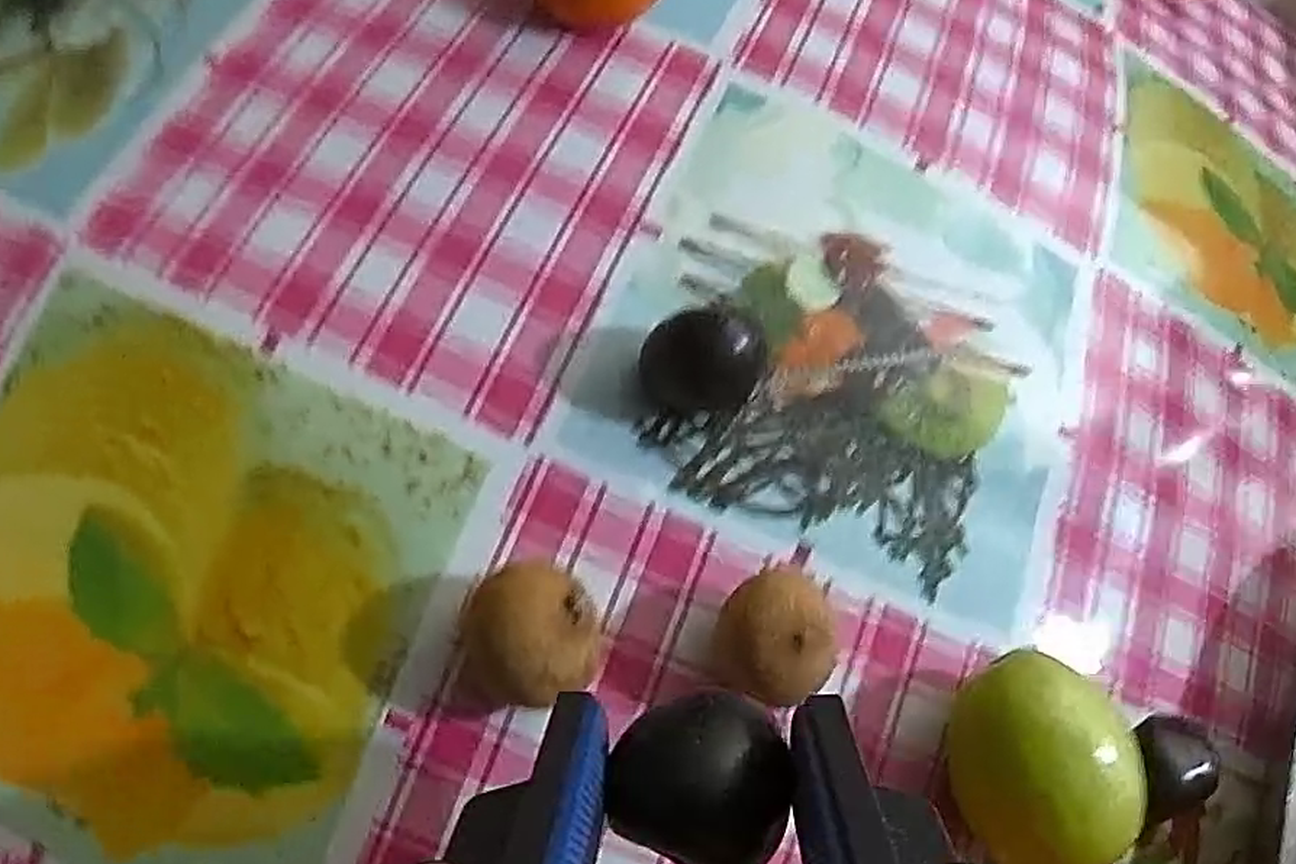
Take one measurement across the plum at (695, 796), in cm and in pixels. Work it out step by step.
Physical size ~ 2.5 cm
Edges: (664, 857), (748, 698)
Apparent size = sqrt((748 - 664)**2 + (857 - 698)**2) = 180 px
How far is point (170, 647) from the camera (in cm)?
15.3
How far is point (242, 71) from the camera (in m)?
0.192
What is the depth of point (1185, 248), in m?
0.254
